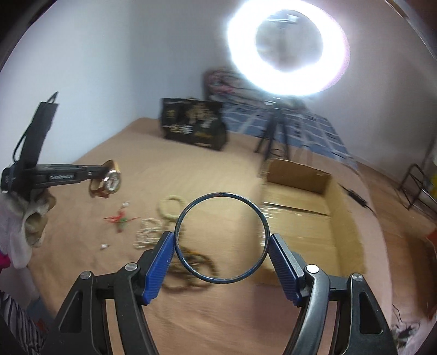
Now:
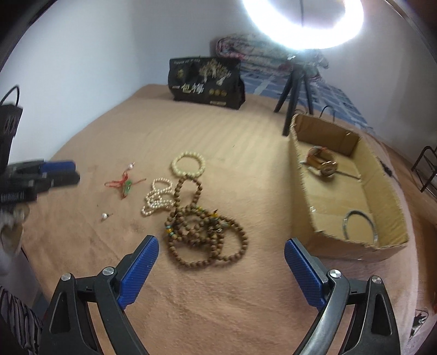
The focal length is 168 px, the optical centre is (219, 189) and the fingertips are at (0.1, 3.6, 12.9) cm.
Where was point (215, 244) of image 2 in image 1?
[193, 274]
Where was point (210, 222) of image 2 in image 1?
[190, 257]
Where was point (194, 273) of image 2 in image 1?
[174, 295]
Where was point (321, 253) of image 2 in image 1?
[274, 286]
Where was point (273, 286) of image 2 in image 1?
[237, 307]
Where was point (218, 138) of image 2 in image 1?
[201, 182]
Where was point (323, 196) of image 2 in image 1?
[288, 234]
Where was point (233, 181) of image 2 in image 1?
[211, 223]
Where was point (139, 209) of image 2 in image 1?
[132, 243]
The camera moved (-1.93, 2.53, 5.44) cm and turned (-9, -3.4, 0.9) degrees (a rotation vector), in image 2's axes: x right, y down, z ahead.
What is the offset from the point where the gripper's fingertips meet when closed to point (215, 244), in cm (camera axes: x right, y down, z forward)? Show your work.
Match in image 1: (193, 274)
Lens distortion: too large to triangulate
Estimated depth ≈ 17.7 cm
Right of the camera ≈ -0.5 cm
Down from the camera ≈ 6.0 cm
From the fingertips = (right, down, depth) − fingertips = (-0.5, 6.0, 17.7) − (0.1, 3.6, 12.9) = (-0.6, 2.4, 4.8) cm
Between the fingers? no
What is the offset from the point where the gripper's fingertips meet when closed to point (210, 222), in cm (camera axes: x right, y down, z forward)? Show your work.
Match in image 1: (190, 257)
Lens distortion: small
Without the rotation = (190, 257) rotated by (9, 3.4, -0.9) degrees = (202, 228)
Parallax in x = 202 − 210 = -8 px, too small to triangulate
Estimated depth ≈ 19.4 cm
Right of the camera = (x − centre x) × depth ÷ focal length = (210 − 219) × 19.4 ÷ 168 = -1.0 cm
Down from the camera = (y − centre y) × depth ÷ focal length = (222 − 189) × 19.4 ÷ 168 = 3.8 cm
From the fingertips = (right, down, depth) − fingertips = (-1.0, 3.8, 19.4) − (0.1, 3.6, 12.9) = (-1.1, 0.2, 6.5) cm
Between the fingers? no
